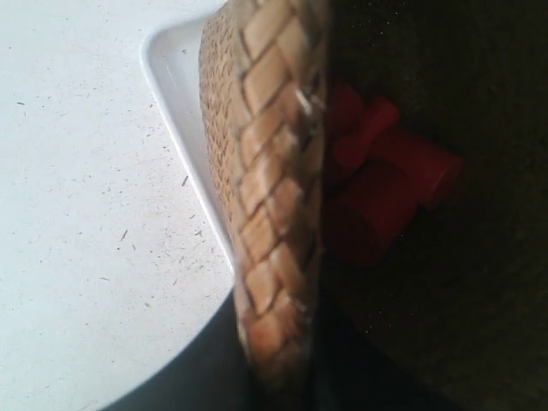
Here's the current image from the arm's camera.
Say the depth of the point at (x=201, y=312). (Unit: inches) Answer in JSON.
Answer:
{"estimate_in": 12.2}
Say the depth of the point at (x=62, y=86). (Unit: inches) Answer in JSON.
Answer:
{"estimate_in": 12.5}
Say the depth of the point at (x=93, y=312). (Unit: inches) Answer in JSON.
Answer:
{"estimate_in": 11.6}
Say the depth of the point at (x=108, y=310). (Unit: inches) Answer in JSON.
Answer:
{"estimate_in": 11.7}
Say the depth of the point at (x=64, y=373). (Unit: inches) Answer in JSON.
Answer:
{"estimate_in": 11.2}
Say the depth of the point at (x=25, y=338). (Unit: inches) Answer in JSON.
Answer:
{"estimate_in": 11.1}
